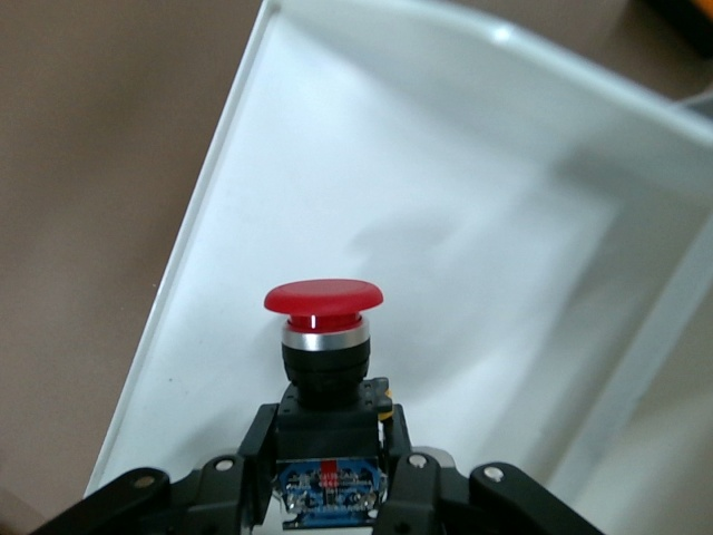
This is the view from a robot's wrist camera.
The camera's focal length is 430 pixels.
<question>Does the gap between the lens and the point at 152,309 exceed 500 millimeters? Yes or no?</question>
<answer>no</answer>
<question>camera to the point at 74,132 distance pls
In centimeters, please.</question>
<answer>32.7</answer>
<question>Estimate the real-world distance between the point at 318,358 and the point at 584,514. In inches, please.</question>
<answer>11.7</answer>
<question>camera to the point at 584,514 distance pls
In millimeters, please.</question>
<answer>316</answer>
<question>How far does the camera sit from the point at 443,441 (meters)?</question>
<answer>0.213</answer>
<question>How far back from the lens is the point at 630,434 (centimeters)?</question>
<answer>30.3</answer>
